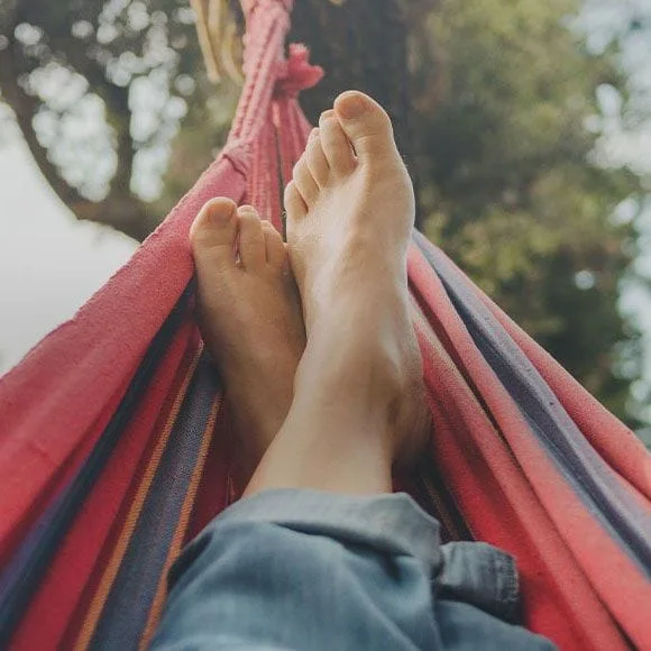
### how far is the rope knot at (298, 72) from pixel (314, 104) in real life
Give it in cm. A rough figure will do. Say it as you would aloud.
thirty-three centimetres

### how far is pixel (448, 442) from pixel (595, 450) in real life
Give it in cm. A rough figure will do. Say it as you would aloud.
ten centimetres

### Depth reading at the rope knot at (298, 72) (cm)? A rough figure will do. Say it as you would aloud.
one hundred thirteen centimetres

